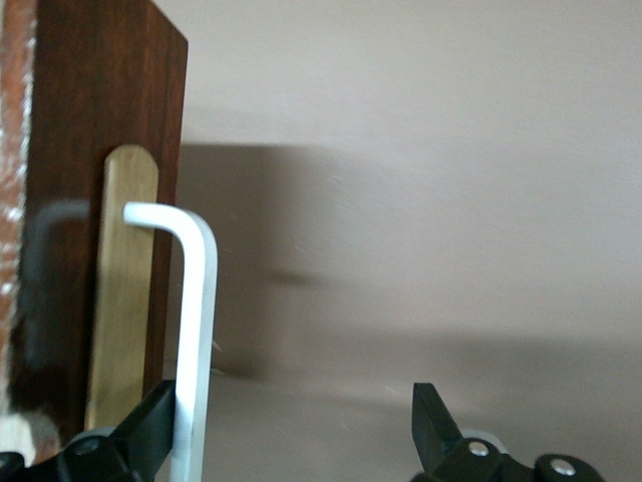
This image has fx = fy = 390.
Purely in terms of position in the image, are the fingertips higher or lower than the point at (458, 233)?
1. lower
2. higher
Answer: 1
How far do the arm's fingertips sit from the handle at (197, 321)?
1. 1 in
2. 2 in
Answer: 2
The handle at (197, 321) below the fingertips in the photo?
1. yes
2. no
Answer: 2
